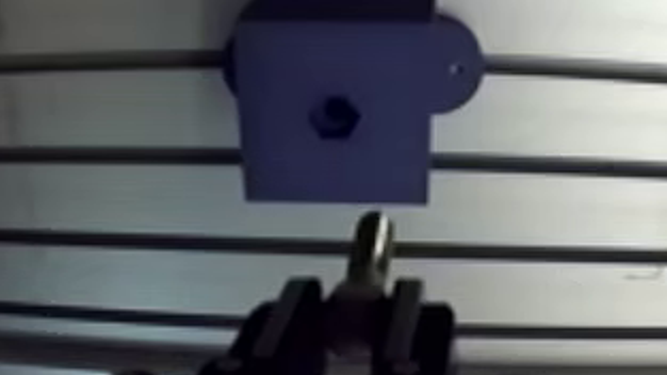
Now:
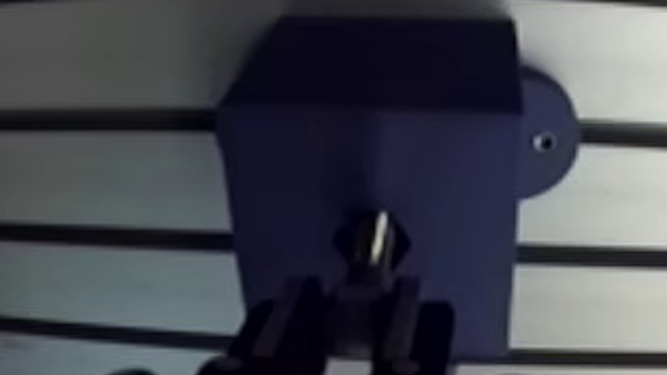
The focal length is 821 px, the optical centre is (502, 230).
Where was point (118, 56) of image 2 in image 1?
[152, 11]
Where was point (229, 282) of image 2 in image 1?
[236, 190]
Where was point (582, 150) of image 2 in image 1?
[486, 77]
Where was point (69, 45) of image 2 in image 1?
[115, 3]
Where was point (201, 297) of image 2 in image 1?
[203, 203]
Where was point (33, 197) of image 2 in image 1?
[75, 123]
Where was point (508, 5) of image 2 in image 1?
out of view
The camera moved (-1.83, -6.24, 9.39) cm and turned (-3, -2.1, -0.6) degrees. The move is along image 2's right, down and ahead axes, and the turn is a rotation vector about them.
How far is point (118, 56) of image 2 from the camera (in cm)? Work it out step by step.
Match in image 1: (152, 11)
Lens distortion: too large to triangulate
Depth ≈ 25.0 cm
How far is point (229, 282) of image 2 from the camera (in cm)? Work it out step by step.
Match in image 1: (236, 190)
Lens distortion: too large to triangulate
Depth ≈ 30.1 cm
